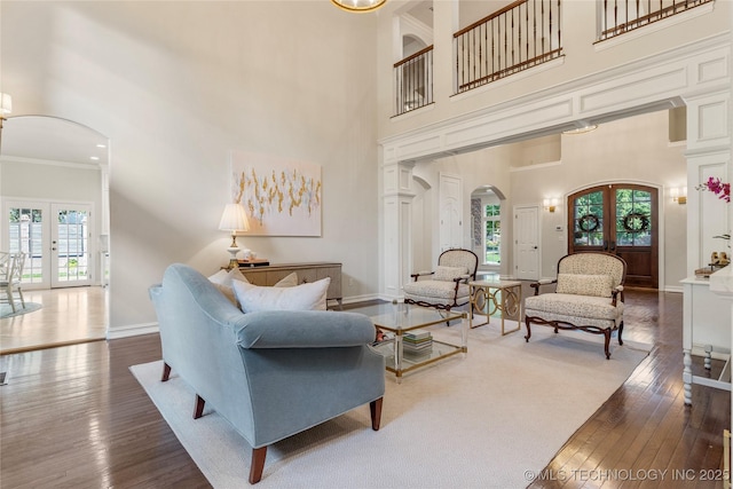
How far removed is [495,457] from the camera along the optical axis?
1.77 metres

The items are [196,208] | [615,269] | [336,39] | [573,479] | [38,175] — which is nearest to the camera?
[573,479]

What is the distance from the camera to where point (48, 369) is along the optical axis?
9.75 ft

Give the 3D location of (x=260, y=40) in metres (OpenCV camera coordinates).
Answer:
(-1.53, -2.95, 5.08)

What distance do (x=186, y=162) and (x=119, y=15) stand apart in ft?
5.64

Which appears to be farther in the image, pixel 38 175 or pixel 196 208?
pixel 38 175

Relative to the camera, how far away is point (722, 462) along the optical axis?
170cm

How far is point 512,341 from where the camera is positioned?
380 cm

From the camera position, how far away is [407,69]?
6418 mm

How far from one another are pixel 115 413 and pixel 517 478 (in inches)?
93.4

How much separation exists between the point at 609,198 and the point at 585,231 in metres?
0.92

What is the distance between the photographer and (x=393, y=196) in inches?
248

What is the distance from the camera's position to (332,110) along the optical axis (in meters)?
5.89

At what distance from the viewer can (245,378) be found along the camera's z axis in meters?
1.50

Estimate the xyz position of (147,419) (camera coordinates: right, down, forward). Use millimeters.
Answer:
(-1350, 1078, 2158)

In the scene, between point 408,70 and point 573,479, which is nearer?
point 573,479

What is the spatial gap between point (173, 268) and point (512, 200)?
9698 mm

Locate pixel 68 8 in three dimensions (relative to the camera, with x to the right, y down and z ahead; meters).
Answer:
(-3.16, -2.50, 3.71)

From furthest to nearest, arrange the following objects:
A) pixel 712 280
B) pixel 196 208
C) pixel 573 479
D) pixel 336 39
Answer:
pixel 336 39
pixel 196 208
pixel 573 479
pixel 712 280

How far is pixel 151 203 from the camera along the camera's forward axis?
166 inches

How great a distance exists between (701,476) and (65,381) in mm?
4021

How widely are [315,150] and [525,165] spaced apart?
23.2 feet

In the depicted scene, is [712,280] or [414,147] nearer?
[712,280]
